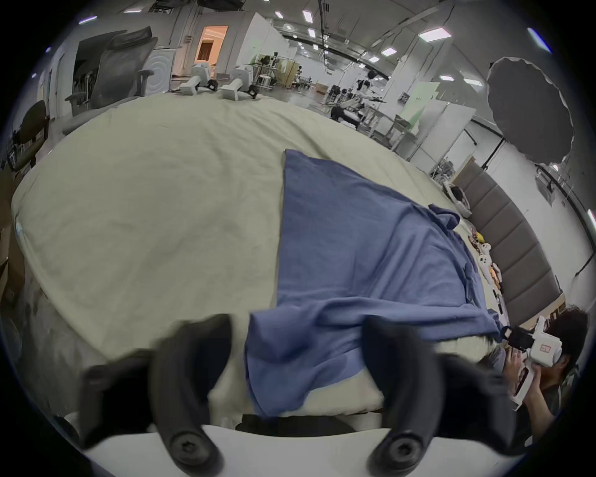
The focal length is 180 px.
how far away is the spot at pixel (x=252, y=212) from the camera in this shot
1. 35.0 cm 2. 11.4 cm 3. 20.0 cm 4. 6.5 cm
3

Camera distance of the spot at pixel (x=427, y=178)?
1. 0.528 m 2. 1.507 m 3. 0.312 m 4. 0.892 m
4

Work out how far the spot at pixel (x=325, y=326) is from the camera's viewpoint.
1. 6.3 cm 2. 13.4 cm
2

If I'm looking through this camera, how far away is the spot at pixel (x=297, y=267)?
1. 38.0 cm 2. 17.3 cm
2

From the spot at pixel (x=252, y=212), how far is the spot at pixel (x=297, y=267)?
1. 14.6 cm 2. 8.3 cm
2

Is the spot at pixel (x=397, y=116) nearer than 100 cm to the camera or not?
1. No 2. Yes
1

